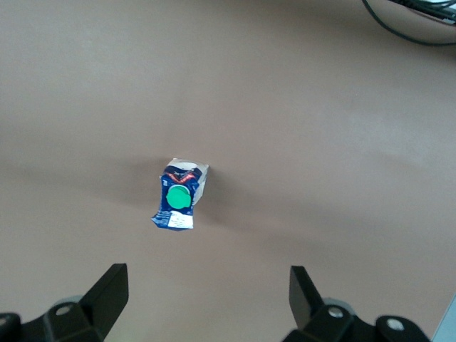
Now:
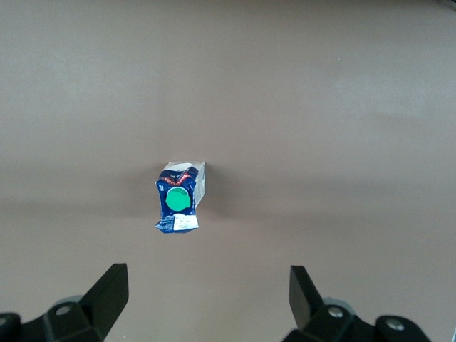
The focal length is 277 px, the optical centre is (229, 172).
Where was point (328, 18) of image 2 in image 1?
[354, 54]
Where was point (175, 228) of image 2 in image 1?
[170, 224]
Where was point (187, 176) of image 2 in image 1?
[192, 176]
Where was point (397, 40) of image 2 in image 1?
[414, 88]
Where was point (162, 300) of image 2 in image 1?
[137, 291]
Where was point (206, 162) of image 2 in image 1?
[209, 166]
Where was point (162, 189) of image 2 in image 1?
[166, 185]
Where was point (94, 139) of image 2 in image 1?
[105, 120]
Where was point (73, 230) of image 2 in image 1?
[65, 205]
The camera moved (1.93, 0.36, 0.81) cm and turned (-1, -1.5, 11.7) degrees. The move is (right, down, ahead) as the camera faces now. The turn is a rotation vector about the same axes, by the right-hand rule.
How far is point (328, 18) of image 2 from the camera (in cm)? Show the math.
Match in image 1: (354, 54)
Lens distortion: small
Corrected for the turn = (354, 54) rotated by (1, 1.5, -11.7) degrees = (336, 23)
Parallax in x = 336 - 328 = 8 px, too small to triangulate
Estimated depth: about 52.9 cm
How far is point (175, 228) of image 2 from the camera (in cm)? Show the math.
Match in image 1: (170, 224)
Lens distortion: small
Corrected for the turn = (170, 224) rotated by (1, 1.5, -11.7) degrees = (189, 229)
Parallax in x = 189 - 175 = 14 px
Pixels from centre = 189 - 229 = -40 px
Depth = (focal length * move right - pixels from centre * move ahead) / parallax = (277 * 1.93 - (-40) * 0.81) / 14 = (534.61 - (-32.4)) / 14 = 567.01 / 14 = 40.5 cm
